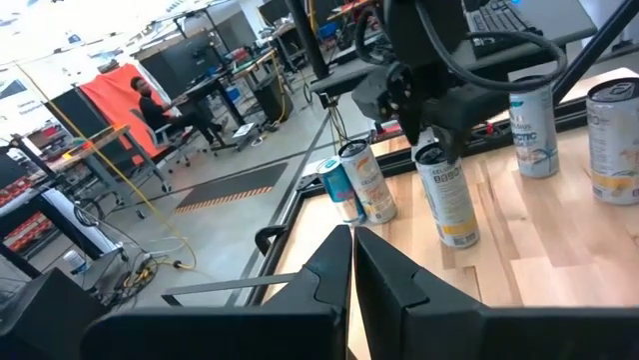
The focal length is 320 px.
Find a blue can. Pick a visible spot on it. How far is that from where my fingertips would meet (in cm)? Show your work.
Where the fingertips would meet: pixel (352, 239), depth ≈ 11.0 cm
Blue can: pixel (335, 181), depth ≈ 58.3 cm
Forward = object depth - fingertip depth = 58.3 - 11.0 = 47.3 cm
Right of the fingertips ≈ 1.4 cm
Down from the fingertips ≈ -2.2 cm
Straight-line distance = sqrt(forward^2 + right^2 + down^2) = sqrt(47.3^2 + 1.4^2 + (-2.2)^2) = 47.4 cm
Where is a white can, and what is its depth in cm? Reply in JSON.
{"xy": [611, 103], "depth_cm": 35.8}
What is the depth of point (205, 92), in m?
4.015
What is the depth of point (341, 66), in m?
1.163
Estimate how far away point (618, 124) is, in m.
0.364
